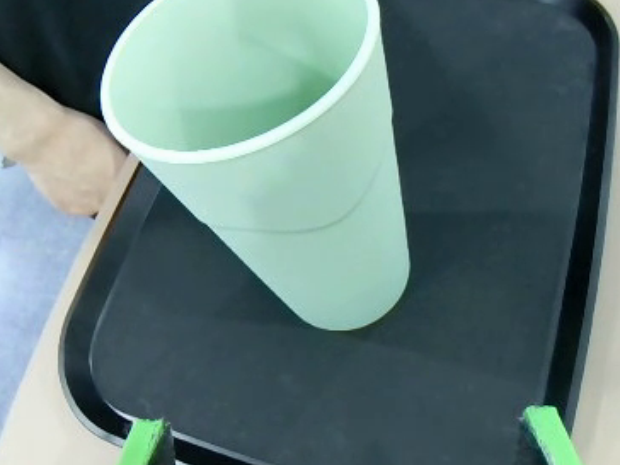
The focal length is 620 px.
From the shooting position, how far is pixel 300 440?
0.894ft

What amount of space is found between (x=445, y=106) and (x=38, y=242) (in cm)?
150.5

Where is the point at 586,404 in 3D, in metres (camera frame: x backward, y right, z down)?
(-0.247, 0.122, 0.076)

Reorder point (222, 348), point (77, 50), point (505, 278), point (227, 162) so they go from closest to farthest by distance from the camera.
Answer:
point (227, 162), point (505, 278), point (222, 348), point (77, 50)

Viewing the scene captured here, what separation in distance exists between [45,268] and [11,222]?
9.64 inches

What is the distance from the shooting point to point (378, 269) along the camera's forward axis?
0.252 meters

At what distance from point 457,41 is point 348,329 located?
19.5cm

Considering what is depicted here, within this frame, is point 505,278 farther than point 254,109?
Yes

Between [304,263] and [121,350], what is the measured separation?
0.152 m

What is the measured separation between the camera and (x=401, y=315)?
0.289 m

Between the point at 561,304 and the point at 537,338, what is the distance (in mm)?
21

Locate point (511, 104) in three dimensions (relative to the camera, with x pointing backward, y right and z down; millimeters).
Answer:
(-331, 113, -73)

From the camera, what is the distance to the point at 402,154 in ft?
1.094

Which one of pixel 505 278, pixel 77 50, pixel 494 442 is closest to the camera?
pixel 494 442

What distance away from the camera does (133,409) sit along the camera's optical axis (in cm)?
30.3

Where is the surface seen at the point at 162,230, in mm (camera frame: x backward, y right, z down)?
(-352, -86, -1)

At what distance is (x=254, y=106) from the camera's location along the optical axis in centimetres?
23.1

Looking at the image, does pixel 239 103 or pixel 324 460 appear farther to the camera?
pixel 324 460

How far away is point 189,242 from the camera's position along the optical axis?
34.3 cm

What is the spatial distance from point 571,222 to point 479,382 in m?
0.094

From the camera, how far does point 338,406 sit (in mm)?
276

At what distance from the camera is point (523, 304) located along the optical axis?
27.5 cm

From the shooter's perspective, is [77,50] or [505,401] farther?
[77,50]
